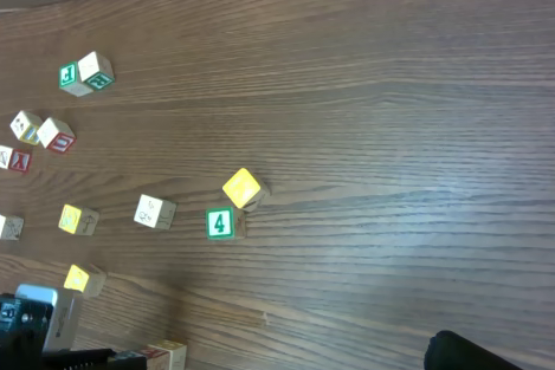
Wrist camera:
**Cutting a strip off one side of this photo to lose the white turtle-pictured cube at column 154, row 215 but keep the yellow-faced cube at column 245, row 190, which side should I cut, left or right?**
left

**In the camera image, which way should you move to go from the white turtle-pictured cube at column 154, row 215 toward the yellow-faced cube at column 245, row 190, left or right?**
right

